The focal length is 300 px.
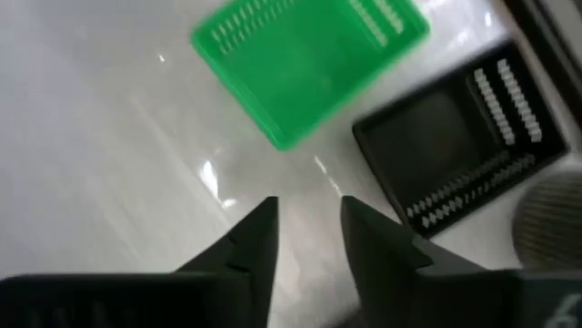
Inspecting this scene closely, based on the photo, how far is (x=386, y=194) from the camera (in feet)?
0.779

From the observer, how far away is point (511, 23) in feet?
0.981

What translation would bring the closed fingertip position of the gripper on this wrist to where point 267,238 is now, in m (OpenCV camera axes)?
(-0.016, 0.000, -0.035)

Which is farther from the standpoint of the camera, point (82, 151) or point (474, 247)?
point (474, 247)

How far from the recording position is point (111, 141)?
0.893 feet

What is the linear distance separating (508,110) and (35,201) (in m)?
0.439

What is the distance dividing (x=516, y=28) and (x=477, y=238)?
0.217m

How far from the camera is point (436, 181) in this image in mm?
286

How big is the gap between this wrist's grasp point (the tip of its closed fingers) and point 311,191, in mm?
178

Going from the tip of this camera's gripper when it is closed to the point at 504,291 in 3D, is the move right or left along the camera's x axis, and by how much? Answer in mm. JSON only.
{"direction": "right", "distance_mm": 18}

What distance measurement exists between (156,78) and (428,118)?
26.2 centimetres

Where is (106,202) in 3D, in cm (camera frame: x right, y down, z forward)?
(-16.8, 3.6, 27.2)

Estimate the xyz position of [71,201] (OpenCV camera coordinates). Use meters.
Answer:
(-0.200, 0.035, 0.270)

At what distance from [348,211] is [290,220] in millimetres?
195

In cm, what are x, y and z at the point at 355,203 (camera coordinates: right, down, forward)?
(2.2, 1.3, 9.8)

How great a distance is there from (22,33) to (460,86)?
411 mm

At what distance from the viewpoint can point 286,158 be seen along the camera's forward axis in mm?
284

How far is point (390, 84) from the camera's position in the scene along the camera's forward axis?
29.1 centimetres

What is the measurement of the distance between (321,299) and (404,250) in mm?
249

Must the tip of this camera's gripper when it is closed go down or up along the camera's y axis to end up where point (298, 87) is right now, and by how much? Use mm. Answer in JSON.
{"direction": "up", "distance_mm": 90}

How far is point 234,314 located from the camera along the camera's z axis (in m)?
0.045

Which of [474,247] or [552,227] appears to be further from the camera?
[474,247]

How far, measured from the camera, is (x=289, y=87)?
0.917ft

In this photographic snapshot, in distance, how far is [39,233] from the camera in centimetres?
26.8
